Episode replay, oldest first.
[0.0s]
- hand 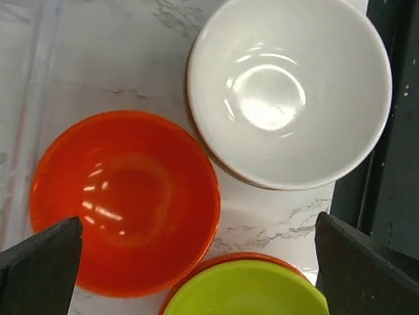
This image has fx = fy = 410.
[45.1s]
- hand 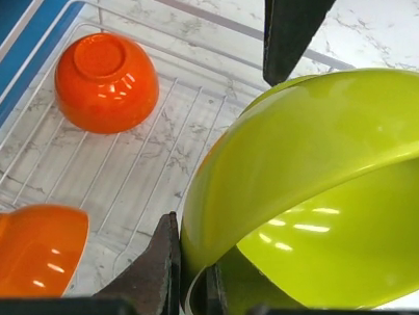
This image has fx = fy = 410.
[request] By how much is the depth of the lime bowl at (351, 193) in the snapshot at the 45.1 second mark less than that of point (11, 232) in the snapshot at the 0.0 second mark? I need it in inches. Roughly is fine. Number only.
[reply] 5
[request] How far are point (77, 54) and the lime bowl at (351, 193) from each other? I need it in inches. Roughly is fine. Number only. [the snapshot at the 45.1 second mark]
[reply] 12
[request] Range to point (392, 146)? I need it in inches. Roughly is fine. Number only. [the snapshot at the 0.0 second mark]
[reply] 13
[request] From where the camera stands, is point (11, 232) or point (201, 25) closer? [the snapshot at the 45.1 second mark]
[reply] point (11, 232)
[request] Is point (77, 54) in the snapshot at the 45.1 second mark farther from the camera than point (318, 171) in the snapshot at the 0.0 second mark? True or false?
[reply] true
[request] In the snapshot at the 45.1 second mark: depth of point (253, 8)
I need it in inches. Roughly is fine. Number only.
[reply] 21
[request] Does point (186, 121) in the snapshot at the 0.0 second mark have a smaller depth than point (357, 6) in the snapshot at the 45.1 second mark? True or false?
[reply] true
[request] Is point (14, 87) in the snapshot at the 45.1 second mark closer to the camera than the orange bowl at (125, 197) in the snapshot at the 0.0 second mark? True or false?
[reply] false
